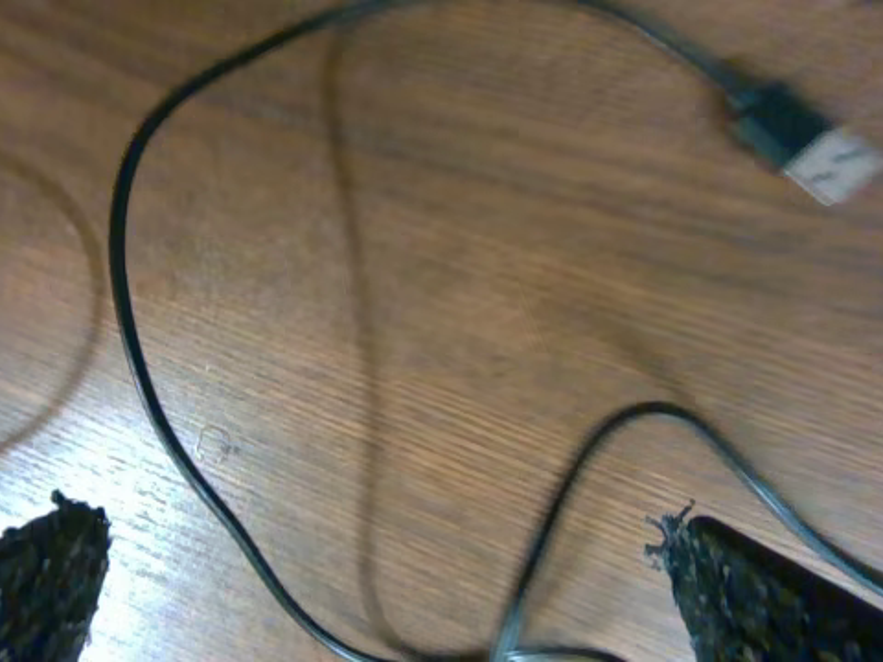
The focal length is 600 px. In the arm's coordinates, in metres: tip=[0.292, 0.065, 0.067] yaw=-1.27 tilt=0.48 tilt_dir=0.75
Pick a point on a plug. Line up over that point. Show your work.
Plug: pixel (825, 157)
Where the gripper would land: (457, 445)
Error right in the picture ≈ 0.090 m
Error up in the picture ≈ 0.077 m
Picture right, in the arm's axes = (cos(yaw), sin(yaw)) = (cos(-1.27), sin(-1.27)) = (0.296, -0.955)
Picture up, in the arm's axes = (-sin(yaw), cos(yaw)) = (0.955, 0.296)
Move = error right · picture right + error up · picture up = 0.090 · (0.296, -0.955) + 0.077 · (0.955, 0.296) = (0.100, -0.063) m
Goal = tip + move = (0.292, 0.065) + (0.100, -0.063) = (0.392, 0.002) m
Length of the move = √(0.100² + (-0.063)²) = 0.118 m
Lined up already (within 0.02 m)? 0.118 ≥ 0.02, so no
